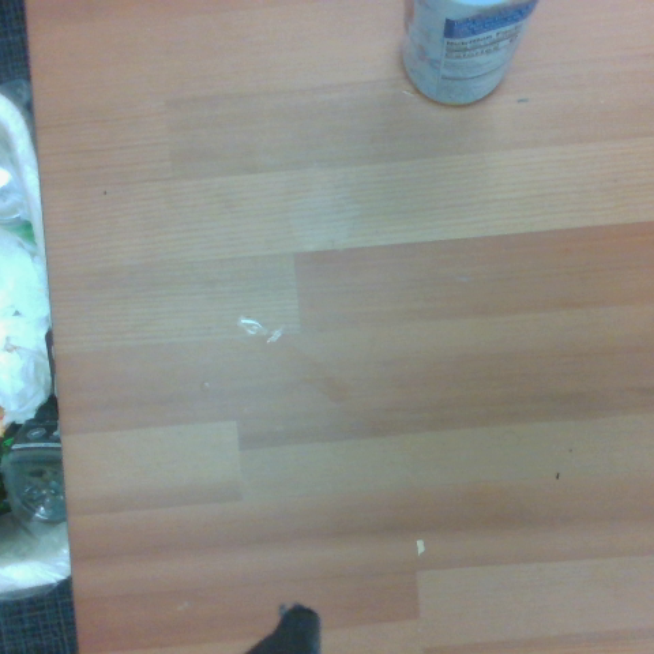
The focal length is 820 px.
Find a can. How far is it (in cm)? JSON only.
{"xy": [462, 41], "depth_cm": 36.0}
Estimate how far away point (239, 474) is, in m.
0.43
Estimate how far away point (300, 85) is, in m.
0.44
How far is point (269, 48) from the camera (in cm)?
43.7
